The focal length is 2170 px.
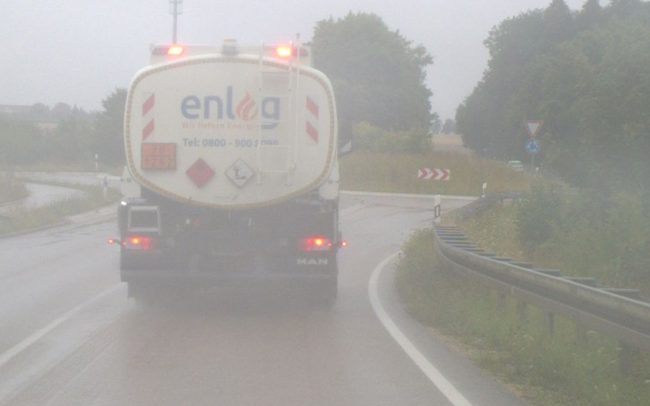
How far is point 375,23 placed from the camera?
2394 centimetres

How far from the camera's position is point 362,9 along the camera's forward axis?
23938mm

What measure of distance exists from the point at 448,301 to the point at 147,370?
3.41 m

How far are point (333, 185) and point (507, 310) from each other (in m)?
2.38

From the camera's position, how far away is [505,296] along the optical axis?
24.6 metres

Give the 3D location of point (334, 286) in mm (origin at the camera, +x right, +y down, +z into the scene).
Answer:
(104, 918, 24024)

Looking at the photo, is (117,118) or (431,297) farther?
(431,297)

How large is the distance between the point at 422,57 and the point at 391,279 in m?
2.46

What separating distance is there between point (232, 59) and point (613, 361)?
8.64 m

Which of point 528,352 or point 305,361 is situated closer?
point 528,352

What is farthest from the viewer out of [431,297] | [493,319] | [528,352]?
[431,297]

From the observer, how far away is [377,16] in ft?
78.3

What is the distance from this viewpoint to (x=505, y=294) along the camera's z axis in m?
24.0

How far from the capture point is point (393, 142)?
2399cm

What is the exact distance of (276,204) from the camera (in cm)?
2402

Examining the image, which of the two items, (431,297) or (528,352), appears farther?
(431,297)

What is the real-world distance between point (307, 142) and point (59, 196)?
2807mm

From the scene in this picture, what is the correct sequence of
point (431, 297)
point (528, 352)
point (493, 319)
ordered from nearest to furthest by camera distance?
point (528, 352) → point (493, 319) → point (431, 297)

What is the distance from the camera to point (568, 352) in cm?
1760

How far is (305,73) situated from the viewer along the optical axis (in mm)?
23964

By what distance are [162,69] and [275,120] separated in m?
1.40

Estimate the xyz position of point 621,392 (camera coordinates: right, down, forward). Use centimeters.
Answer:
(200, 127, 1472)

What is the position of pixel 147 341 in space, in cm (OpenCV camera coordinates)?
(-196, 152, 2395)
